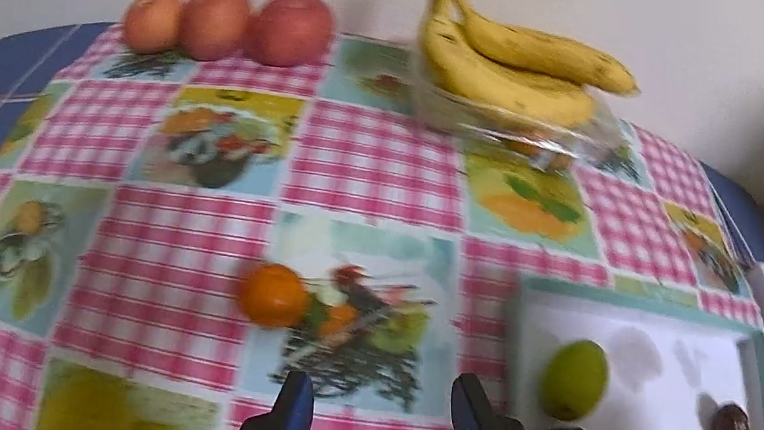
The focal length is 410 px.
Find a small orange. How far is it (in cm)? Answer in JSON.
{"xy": [274, 297], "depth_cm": 19.9}
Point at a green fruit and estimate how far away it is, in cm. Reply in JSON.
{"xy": [574, 380], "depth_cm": 19.3}
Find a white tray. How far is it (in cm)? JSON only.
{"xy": [676, 359], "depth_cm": 25.1}
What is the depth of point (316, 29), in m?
0.307
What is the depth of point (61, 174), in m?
0.236
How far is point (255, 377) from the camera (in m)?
0.203
